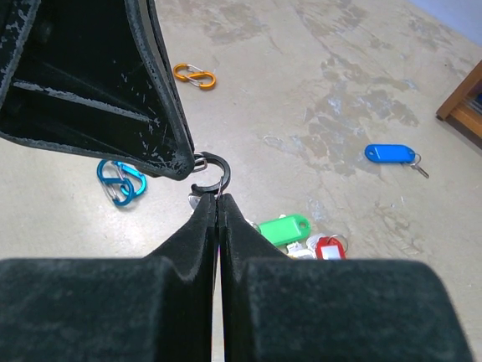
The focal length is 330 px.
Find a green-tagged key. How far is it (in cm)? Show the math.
Pixel: (291, 228)
Endpoints: (282, 218), (288, 242)
Size in pixels = √((288 − 282)² + (242 − 218)²) = 25 px
Physical size ≈ 2.1 cm
Distance from the camera = focal length × physical size ÷ size in pixels = 330 × 2.1 ÷ 25 = 27.7 cm
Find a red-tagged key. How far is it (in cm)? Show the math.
Pixel: (330, 249)
Endpoints: (316, 248), (342, 248)
Size in pixels = 342 − 316 = 26 px
Physical size ≈ 2.1 cm
Distance from the camera = focal length × physical size ÷ size in pixels = 330 × 2.1 ÷ 26 = 26.7 cm
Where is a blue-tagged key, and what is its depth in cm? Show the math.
Pixel: (378, 152)
Endpoints: (366, 147), (419, 162)
Size in pixels = √((419 − 366)² + (162 − 147)²) = 55 px
Physical size ≈ 5.3 cm
Distance from the camera = focal length × physical size ÷ size in pixels = 330 × 5.3 ÷ 55 = 31.8 cm
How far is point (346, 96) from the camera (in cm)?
36.4
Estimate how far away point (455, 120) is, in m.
0.340
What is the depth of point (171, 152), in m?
0.138
